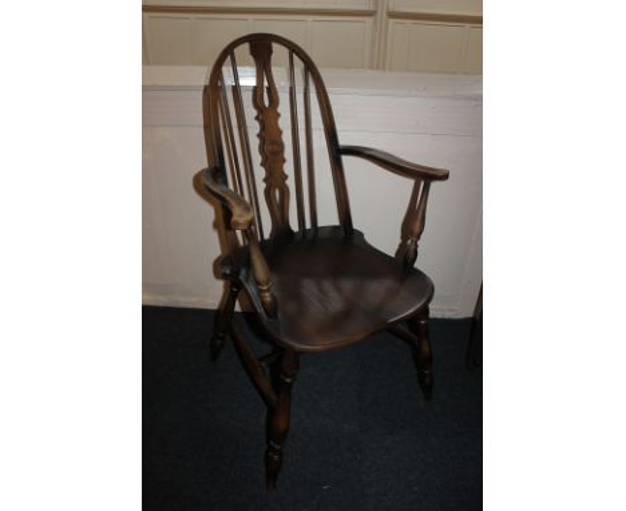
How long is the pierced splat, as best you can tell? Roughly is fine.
Approximately 2 ft.

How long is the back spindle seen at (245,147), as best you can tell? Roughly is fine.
Approximately 2 ft.

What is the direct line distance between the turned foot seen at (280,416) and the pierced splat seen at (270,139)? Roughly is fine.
Approximately 3 ft.

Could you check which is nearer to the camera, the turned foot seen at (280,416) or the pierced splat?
The turned foot.

